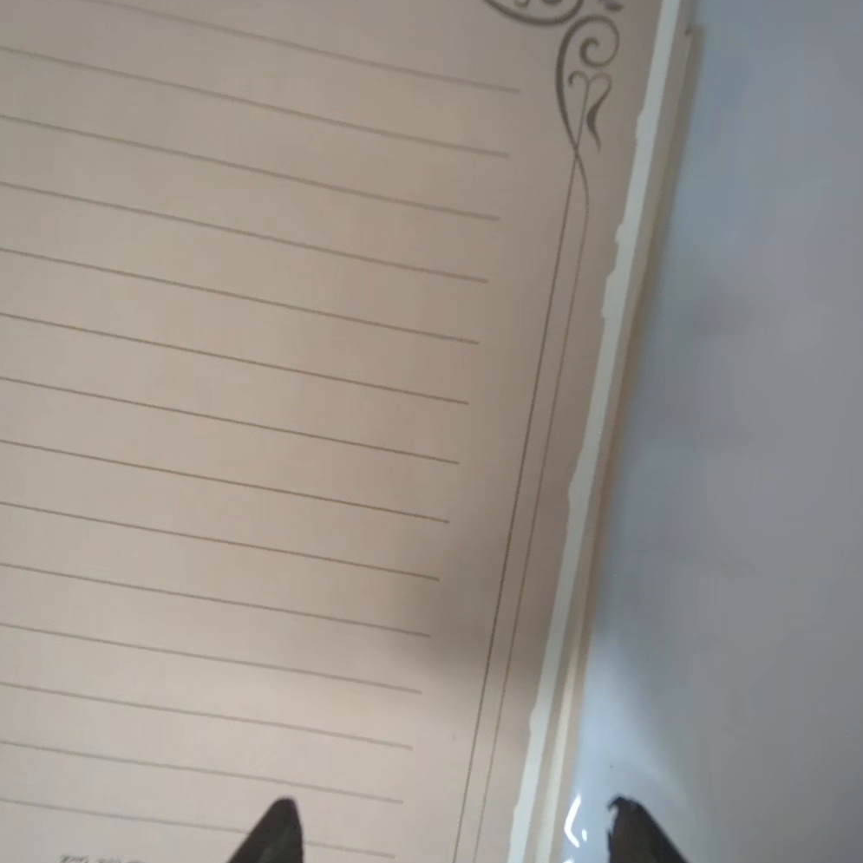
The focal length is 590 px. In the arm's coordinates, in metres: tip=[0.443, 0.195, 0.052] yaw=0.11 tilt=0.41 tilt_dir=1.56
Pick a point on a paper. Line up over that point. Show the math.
Paper: at (167, 258)
Going straight down, the gripper lands at: (448, 728)
Error right in the image ~ -0.057 m
Error up in the image ~ 0.093 m
Image right, in the arm's axes = (cos(yaw), sin(yaw)) = (cos(0.11), sin(0.11)) = (0.994, 0.110)
Image up, in the arm's axes = (-sin(yaw), cos(yaw)) = (-0.110, 0.994)
Move = error right * image right + error up * image up = -0.057 * (0.994, 0.110) + 0.093 * (-0.110, 0.994) = (-0.067, 0.086) m
Goal = tip + move = (0.443, 0.195) + (-0.067, 0.086) = (0.376, 0.281) m
Length of the move = sqrt((-0.067)**2 + 0.086**2) = 0.109 m
Lined up to begin with (within 0.02 m)? 0.109 >= 0.02, so no
